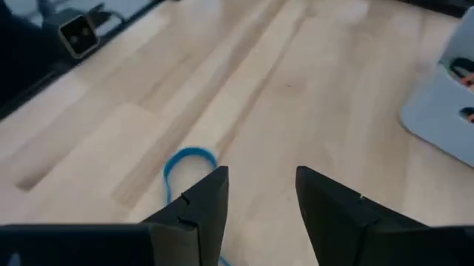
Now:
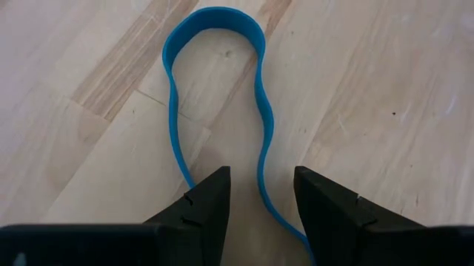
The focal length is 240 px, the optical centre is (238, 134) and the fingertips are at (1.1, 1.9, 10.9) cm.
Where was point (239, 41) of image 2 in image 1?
[205, 162]
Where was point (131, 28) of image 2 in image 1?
[145, 156]
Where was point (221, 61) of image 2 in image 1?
[195, 174]
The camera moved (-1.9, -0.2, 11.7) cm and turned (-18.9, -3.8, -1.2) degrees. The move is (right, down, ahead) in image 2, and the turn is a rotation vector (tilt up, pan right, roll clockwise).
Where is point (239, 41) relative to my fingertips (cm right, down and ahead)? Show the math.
In image 1: (205, 162)
Lens distortion: small
Corrected for the turn = (205, 162) rotated by (18.9, 3.8, 1.2) degrees = (221, 81)
Disparity in y = 81 - 41 = 40 px
Pixels from centre = 81 - 134 = -53 px
Depth = (focal length * move down - pixels from centre * move ahead) / disparity = (240 * (-0.2) - (-53) * 11.7) / 40 = (-48 - (-620.1)) / 40 = 572.1 / 40 = 14.3 cm
Right of the camera = (x - centre x) * depth / focal length = (239 - 238) * 14.3 / 240 = 0.1 cm
Down from the camera = (y - centre y) * depth / focal length = (41 - 134) * 14.3 / 240 = -5.5 cm
From the fingertips = (right, down, depth) - fingertips = (0.1, -5.5, 14.3) - (1.1, 1.9, 10.9) = (-1.0, -7.4, 3.4) cm
Between the fingers? no
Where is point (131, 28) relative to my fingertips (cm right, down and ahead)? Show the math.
In image 1: (145, 156)
Lens distortion: small
Corrected for the turn = (145, 156) rotated by (18.9, 3.8, 1.2) degrees = (161, 74)
Disparity in y = 74 - 28 = 46 px
Pixels from centre = 74 - 134 = -60 px
Depth = (focal length * move down - pixels from centre * move ahead) / disparity = (240 * (-0.2) - (-60) * 11.7) / 46 = (-48 - (-702)) / 46 = 654 / 46 = 14.2 cm
Right of the camera = (x - centre x) * depth / focal length = (131 - 238) * 14.2 / 240 = -6.3 cm
Down from the camera = (y - centre y) * depth / focal length = (28 - 134) * 14.2 / 240 = -6.3 cm
From the fingertips = (right, down, depth) - fingertips = (-6.3, -6.3, 14.2) - (1.1, 1.9, 10.9) = (-7.4, -8.2, 3.3) cm
Between the fingers? no
